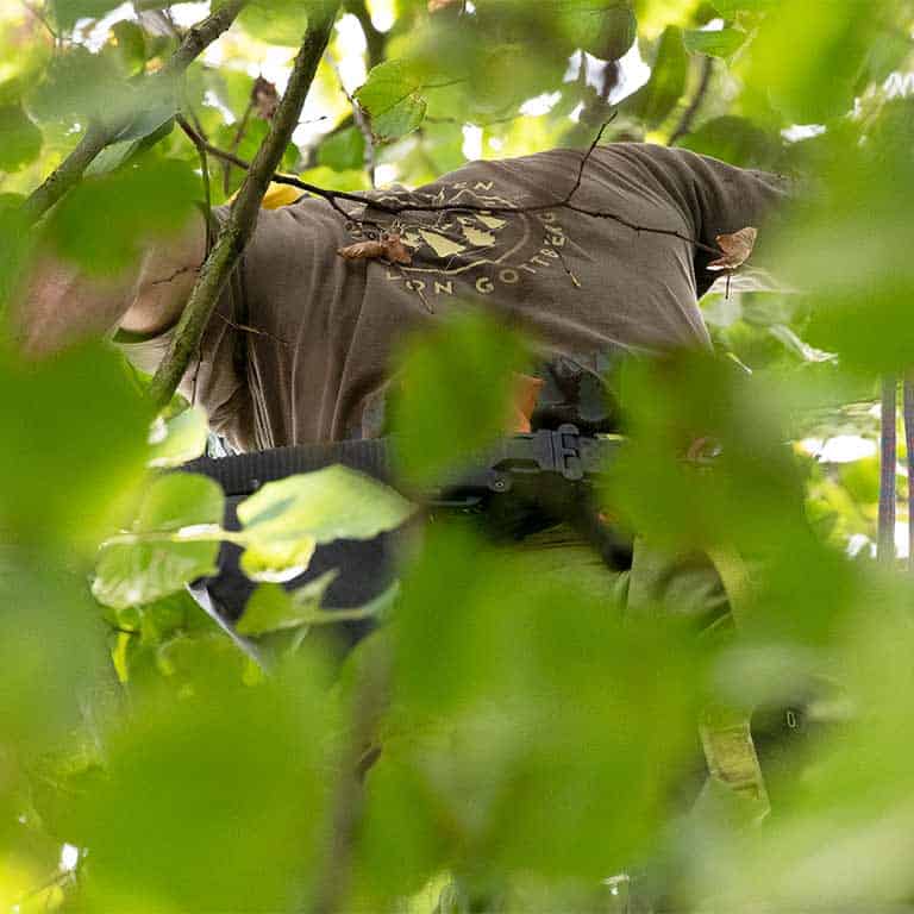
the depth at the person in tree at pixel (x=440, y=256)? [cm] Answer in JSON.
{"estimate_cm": 173}
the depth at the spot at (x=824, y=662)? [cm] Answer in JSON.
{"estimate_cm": 78}
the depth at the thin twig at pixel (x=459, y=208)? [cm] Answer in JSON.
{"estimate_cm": 145}
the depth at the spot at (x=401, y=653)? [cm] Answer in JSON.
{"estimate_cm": 78}
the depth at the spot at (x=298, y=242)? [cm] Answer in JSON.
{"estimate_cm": 181}
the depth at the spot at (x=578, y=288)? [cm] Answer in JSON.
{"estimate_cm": 175}
